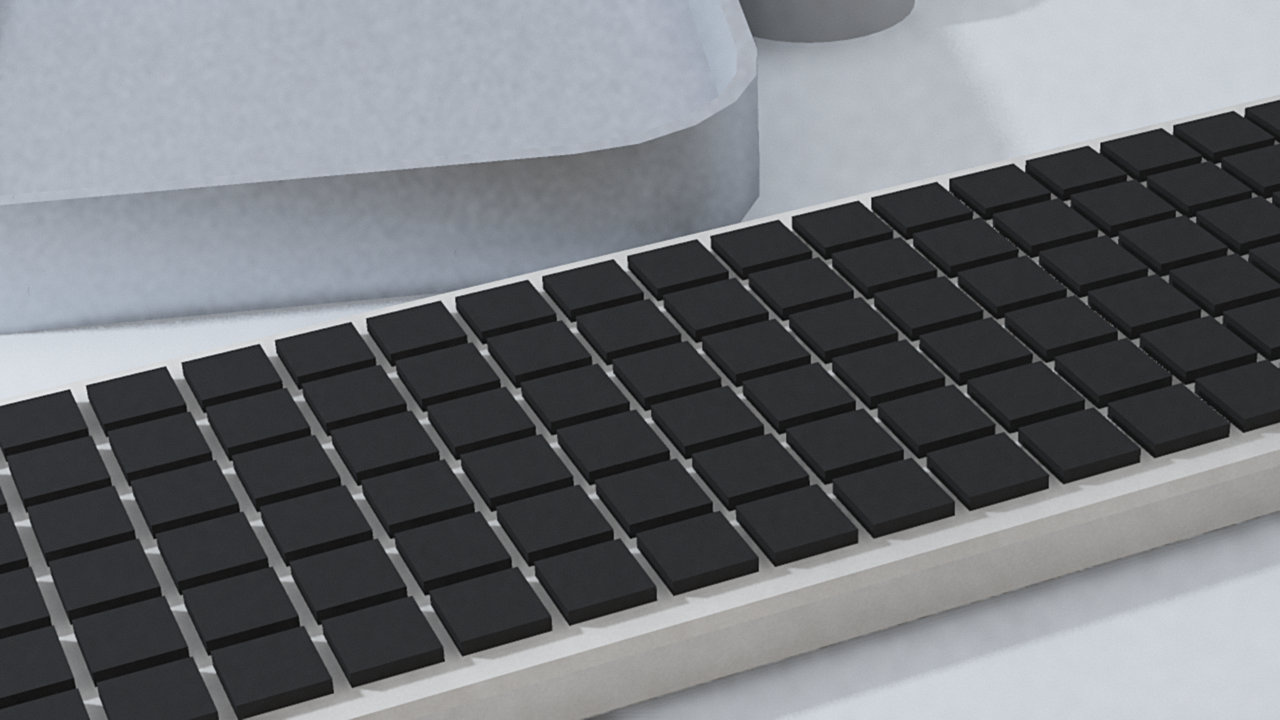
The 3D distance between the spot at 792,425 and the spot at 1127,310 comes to 76 mm.
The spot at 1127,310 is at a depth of 505 mm.
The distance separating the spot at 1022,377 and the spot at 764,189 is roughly 126 mm.
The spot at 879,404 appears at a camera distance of 479 mm.
